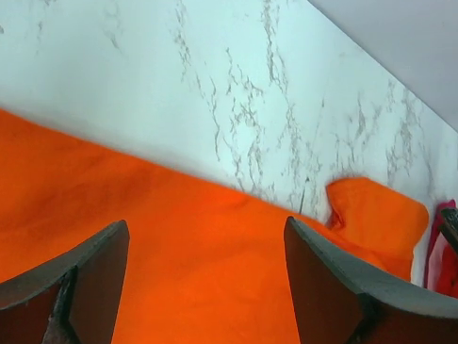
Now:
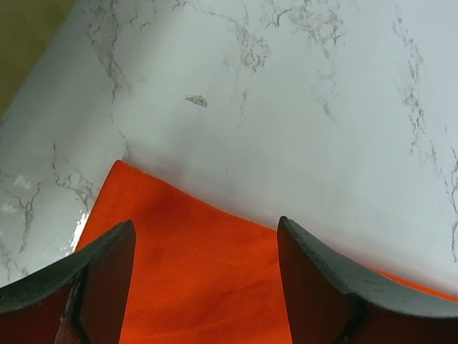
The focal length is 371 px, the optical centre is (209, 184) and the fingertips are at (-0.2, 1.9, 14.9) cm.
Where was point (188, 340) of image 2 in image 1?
[18, 239]
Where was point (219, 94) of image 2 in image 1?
[14, 23]
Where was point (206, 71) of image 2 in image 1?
out of view
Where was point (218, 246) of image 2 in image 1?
[38, 156]
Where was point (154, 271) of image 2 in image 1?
out of view
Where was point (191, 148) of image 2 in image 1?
out of view
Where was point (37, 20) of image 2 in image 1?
out of view
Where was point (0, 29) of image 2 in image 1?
out of view
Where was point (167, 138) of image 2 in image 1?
out of view
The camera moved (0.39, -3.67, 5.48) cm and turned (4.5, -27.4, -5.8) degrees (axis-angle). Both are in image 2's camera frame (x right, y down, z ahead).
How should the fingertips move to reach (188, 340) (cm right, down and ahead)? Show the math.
In image 1: (18, 239)
Lens distortion: small
With the camera's turn undone = (18, 239) rotated by (-4.5, 27.4, 5.8) degrees = (203, 252)
Disparity in y = 252 - 340 = -88 px
Pixels from centre = 252 - 184 = 68 px
Depth = (focal length * move down - pixels from centre * move ahead) / disparity = (371 * (-3.67) - 68 * 5.48) / (-88) = (-1361.57 - 372.64) / (-88) = -1734.21 / (-88) = 19.7 cm
Right of the camera = (x - centre x) * depth / focal length = (188 - 209) * 19.7 / 371 = -1.1 cm
Down from the camera = (y - centre y) * depth / focal length = (340 - 184) * 19.7 / 371 = 8.3 cm
Offset = (right, down, depth) - fingertips = (-1.1, 8.3, 19.7) - (-0.2, 1.9, 14.9) = (-0.9, 6.4, 4.8) cm
Between the fingers? no
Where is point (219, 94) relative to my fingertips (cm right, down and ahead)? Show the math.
In image 1: (14, 23)
Lens distortion: small, but the parallax is too slight for a reliable depth
Estimated depth ~ 21.0 cm
Right of the camera = (x - centre x) * depth / focal length = (219 - 209) * 21.0 / 371 = 0.6 cm
Down from the camera = (y - centre y) * depth / focal length = (94 - 184) * 21.0 / 371 = -5.1 cm
Offset = (right, down, depth) - fingertips = (0.6, -5.1, 21.0) - (-0.2, 1.9, 14.9) = (0.8, -7.0, 6.1) cm
Between the fingers? no
